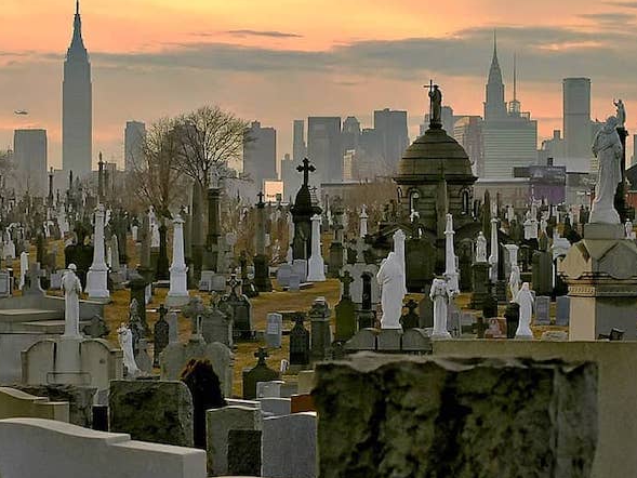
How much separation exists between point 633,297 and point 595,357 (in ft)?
37.8

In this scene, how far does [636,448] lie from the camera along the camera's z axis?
547 cm

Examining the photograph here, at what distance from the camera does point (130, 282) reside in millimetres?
29600

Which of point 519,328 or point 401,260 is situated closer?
point 519,328

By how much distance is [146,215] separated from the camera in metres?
46.4

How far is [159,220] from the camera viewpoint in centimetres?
4486

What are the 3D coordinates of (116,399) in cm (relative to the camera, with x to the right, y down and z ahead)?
(-108, 86, 858)

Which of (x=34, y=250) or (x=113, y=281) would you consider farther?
(x=34, y=250)

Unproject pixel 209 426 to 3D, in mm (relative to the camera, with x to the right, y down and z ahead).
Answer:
(-680, 1168, 9972)

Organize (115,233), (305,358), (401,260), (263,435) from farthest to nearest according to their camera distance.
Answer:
(115,233) > (401,260) > (305,358) > (263,435)

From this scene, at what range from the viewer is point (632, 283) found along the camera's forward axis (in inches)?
659

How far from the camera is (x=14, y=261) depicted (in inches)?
1772

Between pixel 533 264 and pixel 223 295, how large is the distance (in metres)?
7.63

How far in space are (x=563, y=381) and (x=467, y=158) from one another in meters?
44.3

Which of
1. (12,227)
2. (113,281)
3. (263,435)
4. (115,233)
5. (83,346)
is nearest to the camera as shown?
(263,435)

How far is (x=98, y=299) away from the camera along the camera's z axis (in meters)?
32.3

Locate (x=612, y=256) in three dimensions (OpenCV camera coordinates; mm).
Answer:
(3061, 186, 16704)

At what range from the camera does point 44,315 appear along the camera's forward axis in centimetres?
1943

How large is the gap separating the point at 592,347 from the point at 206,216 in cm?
3736

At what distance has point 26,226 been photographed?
64252 millimetres

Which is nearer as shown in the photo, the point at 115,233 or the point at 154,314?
the point at 154,314

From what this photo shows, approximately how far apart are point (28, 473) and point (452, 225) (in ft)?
117

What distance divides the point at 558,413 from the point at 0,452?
308cm
